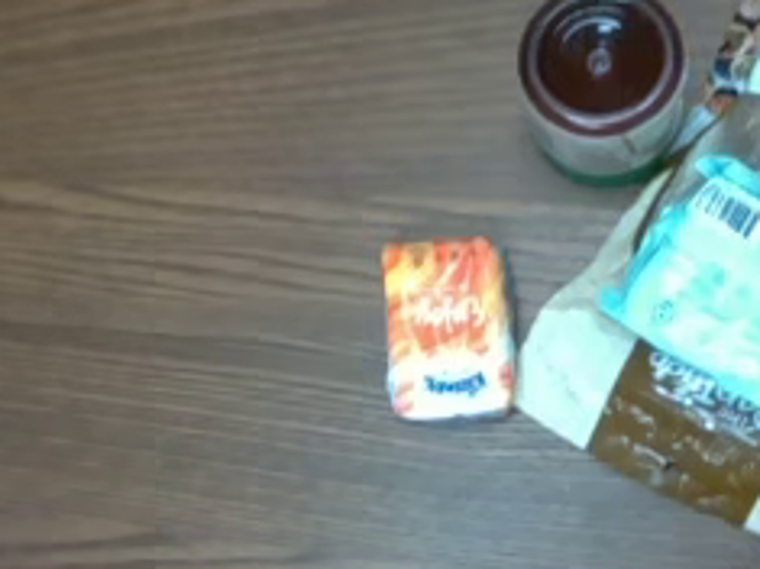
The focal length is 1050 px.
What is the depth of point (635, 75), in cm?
40.0
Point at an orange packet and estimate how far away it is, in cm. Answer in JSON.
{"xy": [444, 273], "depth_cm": 45.6}
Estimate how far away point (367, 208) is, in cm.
50.0
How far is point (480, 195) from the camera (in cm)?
48.8
